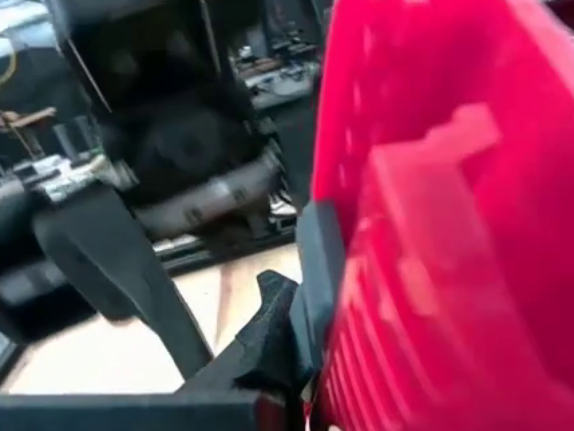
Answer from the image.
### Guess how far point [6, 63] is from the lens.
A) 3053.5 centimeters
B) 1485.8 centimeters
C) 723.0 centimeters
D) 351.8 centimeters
D

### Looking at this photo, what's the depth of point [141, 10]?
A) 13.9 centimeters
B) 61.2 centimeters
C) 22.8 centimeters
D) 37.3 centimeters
A

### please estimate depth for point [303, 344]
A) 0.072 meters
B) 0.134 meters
A

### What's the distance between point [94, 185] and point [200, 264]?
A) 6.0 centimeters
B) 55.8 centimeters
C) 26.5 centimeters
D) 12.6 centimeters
B

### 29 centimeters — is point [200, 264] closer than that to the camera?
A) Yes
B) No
B

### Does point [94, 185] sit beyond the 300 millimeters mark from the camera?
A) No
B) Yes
A

